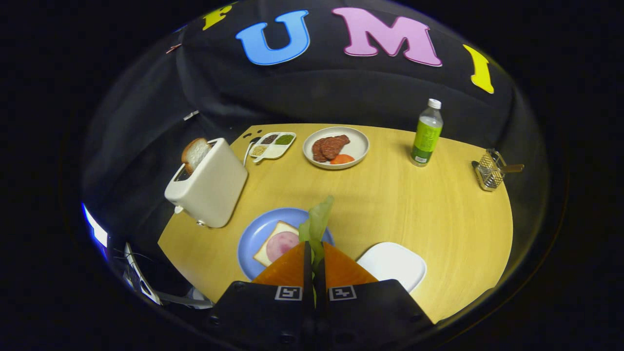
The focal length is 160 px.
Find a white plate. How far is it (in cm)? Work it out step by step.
Location: (356, 149)
Edges: (302, 148), (368, 148)
Size in pixels = 368 − 302 = 66 px
True size ≈ 20.3 cm
Distance from the camera = focal length × true size / size in pixels = 160 × 20.3 / 66 = 49.2 cm
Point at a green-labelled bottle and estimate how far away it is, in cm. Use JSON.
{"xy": [430, 118], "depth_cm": 26.2}
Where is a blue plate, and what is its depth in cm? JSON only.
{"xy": [289, 215], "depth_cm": 32.7}
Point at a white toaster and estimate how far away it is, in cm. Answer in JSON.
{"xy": [202, 193], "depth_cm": 28.1}
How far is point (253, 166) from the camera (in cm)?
50.7
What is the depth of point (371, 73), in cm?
40.6
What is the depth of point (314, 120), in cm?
66.3
